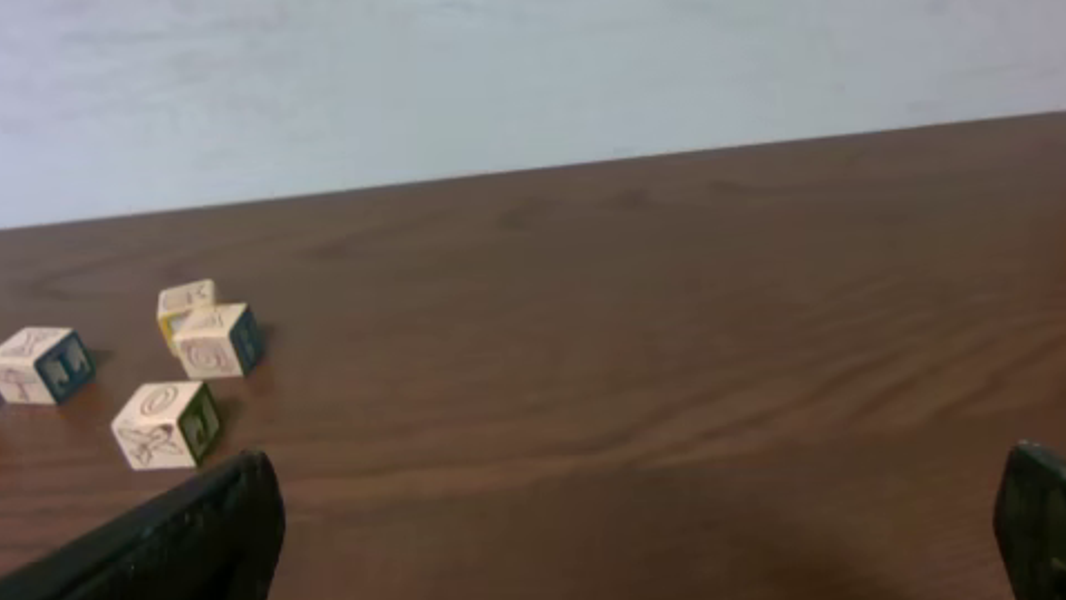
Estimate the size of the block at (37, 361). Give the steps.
Actual span ~ 4.3 cm
Edge pixels: (18, 334), (63, 400)
Apparent span = sqrt((63 - 18)**2 + (400 - 334)**2) = 80 px
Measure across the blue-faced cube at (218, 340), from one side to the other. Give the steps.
Actual span ~ 3.8 cm
Edge pixels: (214, 306), (222, 374)
Apparent span = sqrt((222 - 214)**2 + (374 - 306)**2) = 68 px
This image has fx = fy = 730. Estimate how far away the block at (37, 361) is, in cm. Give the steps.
Depth = focal length * actual span / apparent span = 730 * 4.3 / 80 = 39.2 cm
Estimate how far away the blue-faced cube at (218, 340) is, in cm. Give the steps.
Depth = focal length * actual span / apparent span = 730 * 3.8 / 68 = 40.8 cm
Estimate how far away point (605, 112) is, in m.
0.603
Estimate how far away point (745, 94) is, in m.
0.615
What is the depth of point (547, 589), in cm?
27.5
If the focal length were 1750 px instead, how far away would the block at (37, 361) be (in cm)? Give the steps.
Depth = focal length * actual span / apparent span = 1750 * 4.3 / 80 = 94.1 cm
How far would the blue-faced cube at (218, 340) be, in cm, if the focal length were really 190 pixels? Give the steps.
Depth = focal length * actual span / apparent span = 190 * 3.8 / 68 = 10.6 cm
